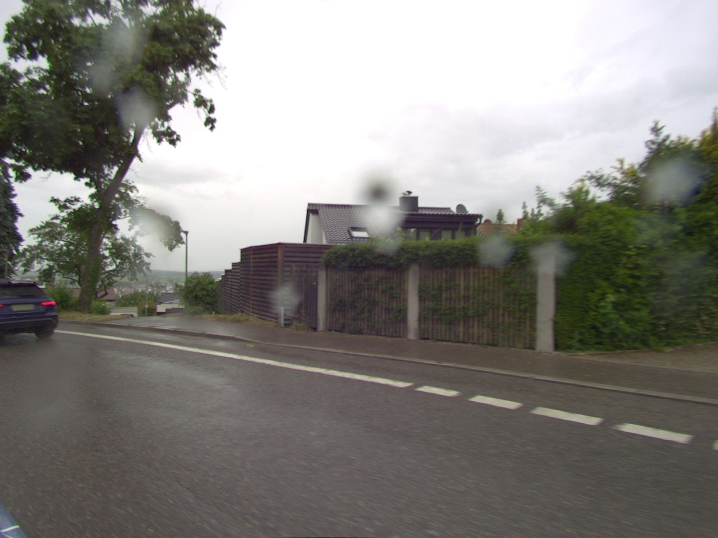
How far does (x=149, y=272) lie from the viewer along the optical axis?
35093 millimetres

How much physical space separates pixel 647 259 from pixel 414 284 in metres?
3.92

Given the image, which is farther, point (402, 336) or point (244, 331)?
point (244, 331)

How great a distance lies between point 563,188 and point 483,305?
2319mm

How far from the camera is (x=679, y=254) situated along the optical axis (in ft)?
26.8

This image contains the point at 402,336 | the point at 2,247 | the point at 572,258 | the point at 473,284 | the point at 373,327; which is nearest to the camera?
the point at 572,258

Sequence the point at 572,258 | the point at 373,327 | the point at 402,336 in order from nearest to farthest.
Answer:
the point at 572,258 → the point at 402,336 → the point at 373,327

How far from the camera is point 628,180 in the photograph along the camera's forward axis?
9112 mm

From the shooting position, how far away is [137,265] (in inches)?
1364

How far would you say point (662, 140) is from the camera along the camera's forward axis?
966 centimetres

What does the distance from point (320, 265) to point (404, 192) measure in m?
17.1

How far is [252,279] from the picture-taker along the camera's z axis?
13.0m

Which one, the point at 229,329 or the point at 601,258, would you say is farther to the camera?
the point at 229,329

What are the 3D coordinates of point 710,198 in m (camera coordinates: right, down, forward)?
(6.76, -1.33, 9.12)

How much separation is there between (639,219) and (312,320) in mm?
6815

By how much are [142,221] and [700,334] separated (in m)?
17.2

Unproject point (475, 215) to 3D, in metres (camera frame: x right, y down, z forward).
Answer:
(5.67, -2.58, 22.48)

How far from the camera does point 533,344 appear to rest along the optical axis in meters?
7.71

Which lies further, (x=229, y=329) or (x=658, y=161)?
(x=229, y=329)

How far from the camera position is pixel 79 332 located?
1003 centimetres

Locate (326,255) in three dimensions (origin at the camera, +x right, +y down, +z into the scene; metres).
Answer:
(-0.75, -0.31, 10.33)

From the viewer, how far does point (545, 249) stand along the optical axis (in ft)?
24.7

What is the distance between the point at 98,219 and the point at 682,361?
658 inches
